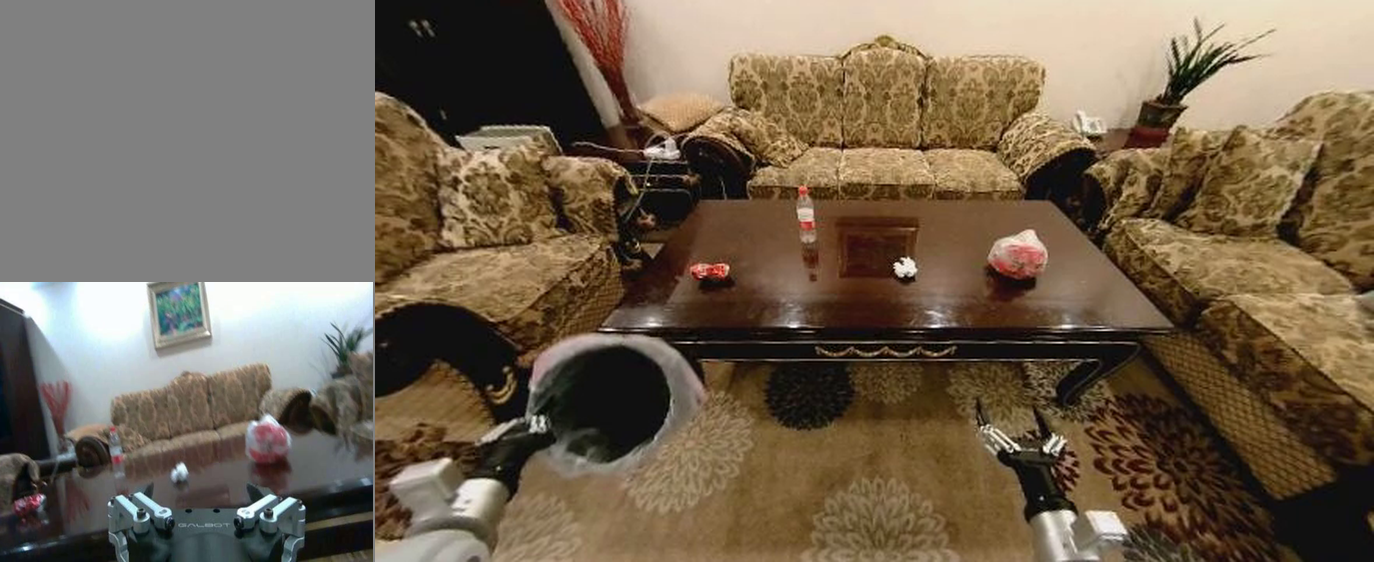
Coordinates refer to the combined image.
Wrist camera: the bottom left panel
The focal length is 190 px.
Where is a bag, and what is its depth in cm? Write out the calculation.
Pixel: (267, 439)
Edges: (245, 438), (290, 438)
Size in pixels = 290 − 245 = 45 px
True size ≈ 16.4 cm
Distance = focal length × true size ÷ size in pixels = 190 × 16.4 ÷ 45 = 69.2 cm
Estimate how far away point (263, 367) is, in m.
2.184
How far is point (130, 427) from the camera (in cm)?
231.6
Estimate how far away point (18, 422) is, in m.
2.363
